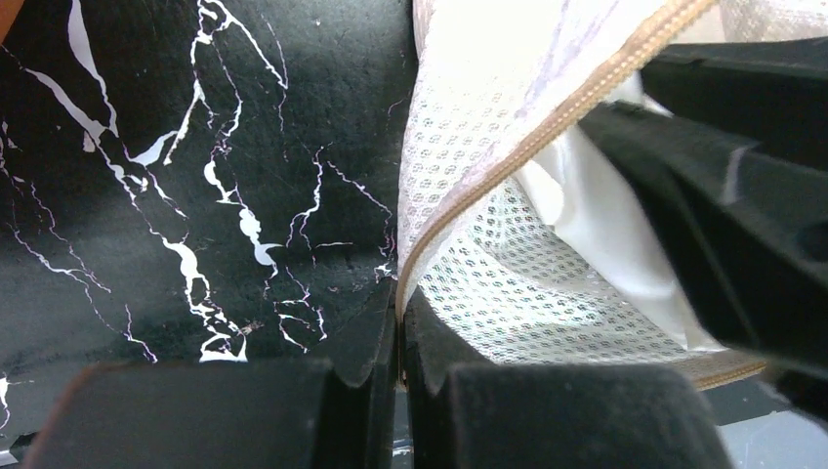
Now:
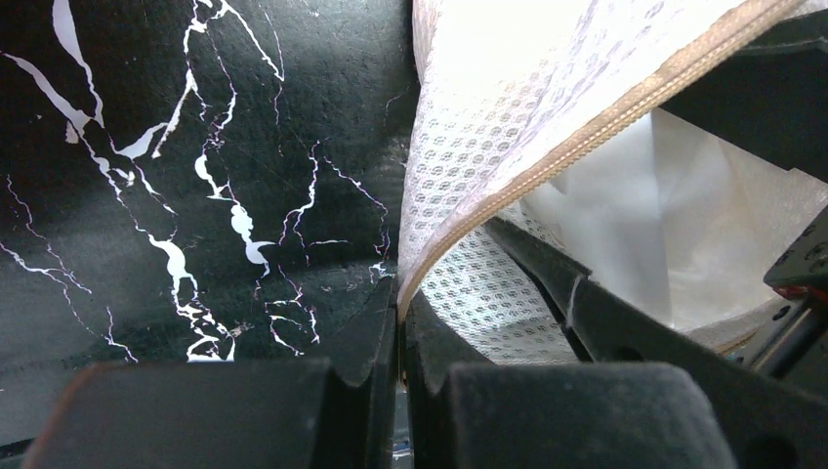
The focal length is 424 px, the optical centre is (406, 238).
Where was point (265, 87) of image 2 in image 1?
[269, 95]
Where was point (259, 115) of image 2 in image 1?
[264, 122]
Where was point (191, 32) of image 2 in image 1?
[198, 44]
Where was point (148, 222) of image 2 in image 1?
[162, 225]
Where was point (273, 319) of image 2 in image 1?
[282, 317]
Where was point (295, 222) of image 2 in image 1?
[301, 225]
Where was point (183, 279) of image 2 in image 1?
[195, 280]
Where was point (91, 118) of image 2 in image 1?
[106, 128]
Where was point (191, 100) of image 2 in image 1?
[199, 108]
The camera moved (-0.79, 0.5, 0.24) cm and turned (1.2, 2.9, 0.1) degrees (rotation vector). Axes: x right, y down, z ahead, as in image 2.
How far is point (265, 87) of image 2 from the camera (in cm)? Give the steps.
Match in image 1: (269, 95)
Lens distortion: small
With the camera's turn undone = (269, 95) rotated by (-1.2, -2.9, -0.1) degrees = (246, 103)
Parallax in x = 246 - 265 = -19 px
Pixels from centre = 246 - 406 = -160 px
Depth = (focal length * move right - pixels from centre * move ahead) / parallax = (424 * (-0.79) - (-160) * 0.24) / (-19) = (-334.96 - (-38.4)) / (-19) = -296.56 / (-19) = 15.6 cm
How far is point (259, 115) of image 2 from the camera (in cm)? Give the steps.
Match in image 1: (264, 122)
Lens distortion: small
With the camera's turn undone = (264, 122) rotated by (-1.2, -2.9, -0.1) degrees = (240, 130)
Parallax in x = 240 - 259 = -19 px
Pixels from centre = 240 - 406 = -166 px
Depth = (focal length * move right - pixels from centre * move ahead) / parallax = (424 * (-0.79) - (-166) * 0.24) / (-19) = (-334.96 - (-39.84)) / (-19) = -295.12 / (-19) = 15.5 cm
